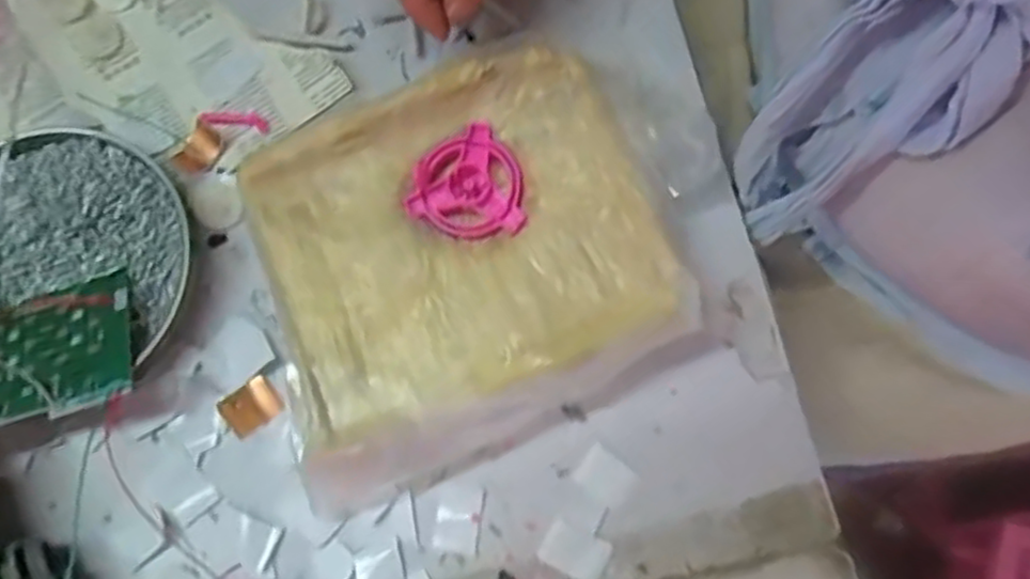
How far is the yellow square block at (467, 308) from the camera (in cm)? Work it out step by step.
Opposite edges: (301, 470), (700, 289)
Actual size: about 20.5 cm
Apparent size = sqrt((700 - 301)^2 + (470 - 289)^2) = 438 px
Focal length: about 750 px
Distance = focal length * actual size / apparent size = 750 * 20.5 / 438 = 35.1 cm
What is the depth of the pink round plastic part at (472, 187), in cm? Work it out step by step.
Opposite edges: (403, 200), (523, 200)
Actual size: about 5.7 cm
Apparent size = 523 - 403 = 120 px
Distance = focal length * actual size / apparent size = 750 * 5.7 / 120 = 35.6 cm
